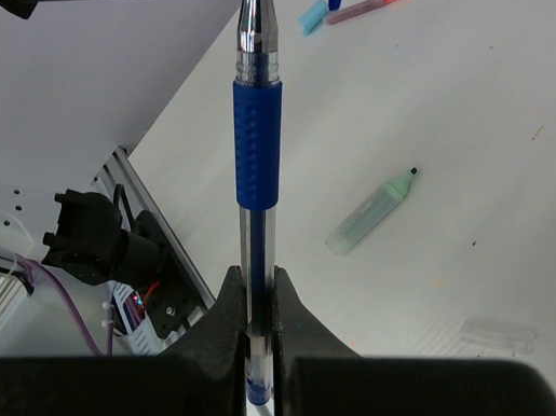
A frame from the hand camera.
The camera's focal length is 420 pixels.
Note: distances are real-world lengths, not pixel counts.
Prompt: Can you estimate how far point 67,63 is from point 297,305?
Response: 68.5 cm

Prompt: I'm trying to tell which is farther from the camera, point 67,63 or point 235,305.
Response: Point 67,63

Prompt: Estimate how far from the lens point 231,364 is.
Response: 6.9 cm

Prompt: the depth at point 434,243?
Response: 33.8 cm

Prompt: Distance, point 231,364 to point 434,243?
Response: 30.0 cm

